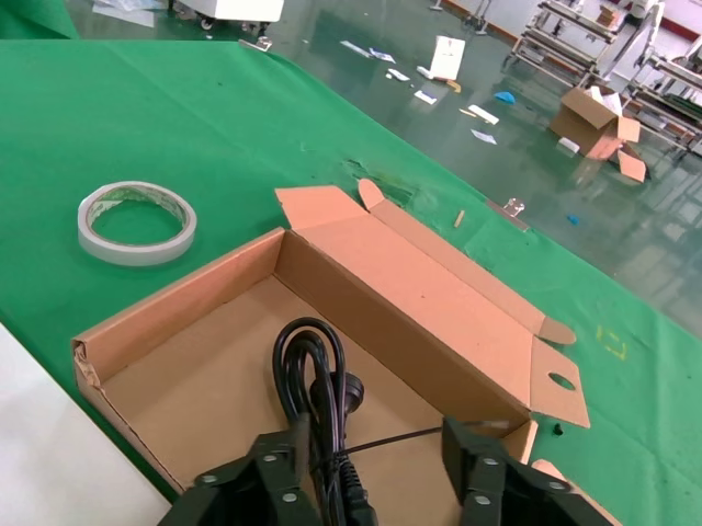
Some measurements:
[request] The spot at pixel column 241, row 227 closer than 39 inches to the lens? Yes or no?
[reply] yes
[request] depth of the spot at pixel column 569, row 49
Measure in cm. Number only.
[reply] 560.0
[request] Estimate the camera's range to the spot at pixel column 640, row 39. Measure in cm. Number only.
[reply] 566.7
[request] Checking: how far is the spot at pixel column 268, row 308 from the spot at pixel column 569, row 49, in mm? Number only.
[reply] 6660
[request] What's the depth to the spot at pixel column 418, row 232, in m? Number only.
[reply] 0.518
